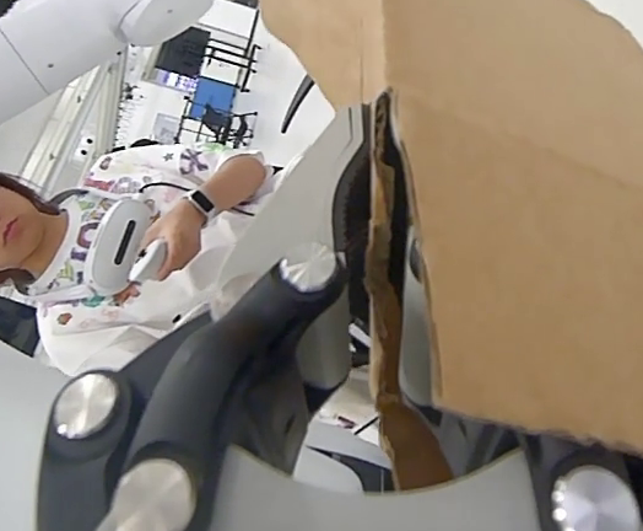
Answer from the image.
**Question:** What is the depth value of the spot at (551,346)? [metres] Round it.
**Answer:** 0.07

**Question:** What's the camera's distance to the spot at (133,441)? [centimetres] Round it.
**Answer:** 8

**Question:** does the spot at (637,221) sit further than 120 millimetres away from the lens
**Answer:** no

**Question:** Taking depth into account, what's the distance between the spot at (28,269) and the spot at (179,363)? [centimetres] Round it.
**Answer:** 103

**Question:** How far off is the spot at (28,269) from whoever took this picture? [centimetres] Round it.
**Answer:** 101

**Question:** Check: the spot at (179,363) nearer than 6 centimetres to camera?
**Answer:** no

